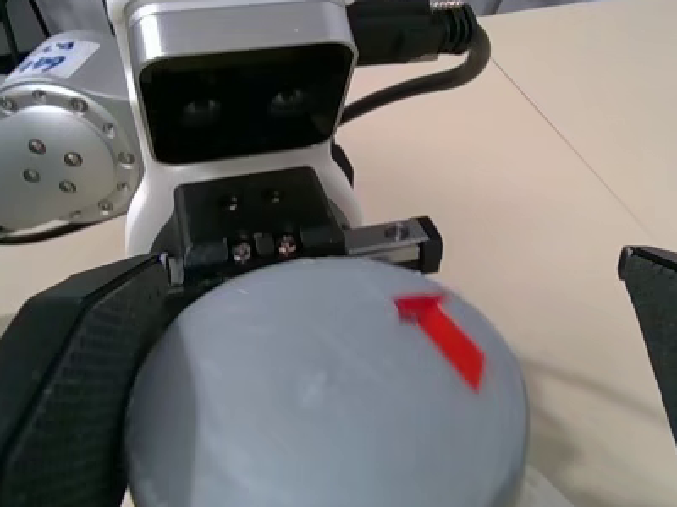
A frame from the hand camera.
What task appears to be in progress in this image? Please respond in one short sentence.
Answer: A robotic gripper appears to be handling, or preparing to handle, a round grey object.
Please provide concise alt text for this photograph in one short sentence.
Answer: A rounded grey object marked with a red arrow sits in front of silver and black robotic equipment on a pale surface.
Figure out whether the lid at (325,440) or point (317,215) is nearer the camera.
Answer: The lid at (325,440) is the nearer one.
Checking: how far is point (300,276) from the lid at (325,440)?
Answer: Around 2.5 cm.
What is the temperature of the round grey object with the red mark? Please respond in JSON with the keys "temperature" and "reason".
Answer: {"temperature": null, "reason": "The temperature of an object cannot be determined from this photograph."}
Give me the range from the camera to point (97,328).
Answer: It's about 7.1 cm away.
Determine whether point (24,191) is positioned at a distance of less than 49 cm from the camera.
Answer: Yep
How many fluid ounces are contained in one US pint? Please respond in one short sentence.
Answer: One US pint contains 16 US fluid ounces.
